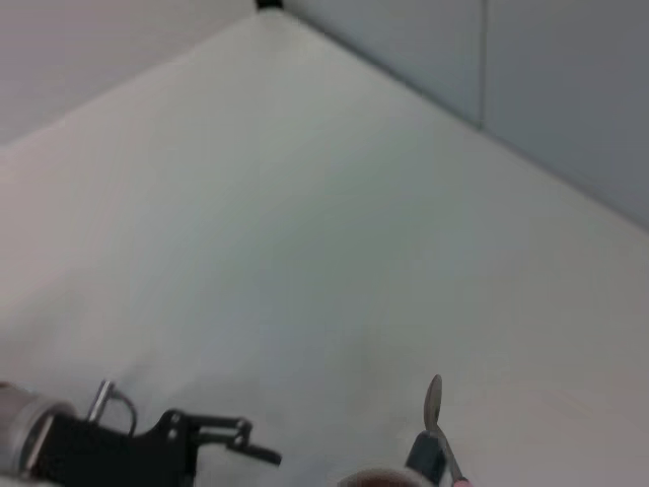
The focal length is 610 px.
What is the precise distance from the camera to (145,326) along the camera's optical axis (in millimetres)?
557

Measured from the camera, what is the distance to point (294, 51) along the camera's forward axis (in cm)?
79.9

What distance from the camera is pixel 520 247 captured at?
1.805ft

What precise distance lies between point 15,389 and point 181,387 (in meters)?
0.139

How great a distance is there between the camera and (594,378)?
464 mm

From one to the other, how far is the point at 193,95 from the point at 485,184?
0.385 metres

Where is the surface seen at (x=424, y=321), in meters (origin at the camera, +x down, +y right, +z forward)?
(0.064, 0.078, 0.516)

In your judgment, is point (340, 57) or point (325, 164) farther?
point (340, 57)

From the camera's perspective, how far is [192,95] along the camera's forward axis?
77.0cm

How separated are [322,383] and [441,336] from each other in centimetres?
10.4

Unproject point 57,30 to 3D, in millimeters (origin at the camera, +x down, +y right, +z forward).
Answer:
(-249, -319, 723)

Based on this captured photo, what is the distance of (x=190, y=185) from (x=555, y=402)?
0.423 m

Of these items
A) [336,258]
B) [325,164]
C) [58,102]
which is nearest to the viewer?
[336,258]

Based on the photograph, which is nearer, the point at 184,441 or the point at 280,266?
the point at 184,441

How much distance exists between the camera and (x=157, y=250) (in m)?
0.614

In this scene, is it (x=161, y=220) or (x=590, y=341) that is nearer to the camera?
(x=590, y=341)

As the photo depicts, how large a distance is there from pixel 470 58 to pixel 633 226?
219 millimetres

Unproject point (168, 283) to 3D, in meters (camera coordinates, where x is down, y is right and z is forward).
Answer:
(0.037, -0.154, 0.585)

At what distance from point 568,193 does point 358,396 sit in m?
0.280

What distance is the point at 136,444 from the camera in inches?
14.57

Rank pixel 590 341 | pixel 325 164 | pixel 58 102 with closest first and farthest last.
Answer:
pixel 590 341 → pixel 325 164 → pixel 58 102

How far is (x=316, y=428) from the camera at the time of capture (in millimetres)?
471

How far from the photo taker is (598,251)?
535 millimetres
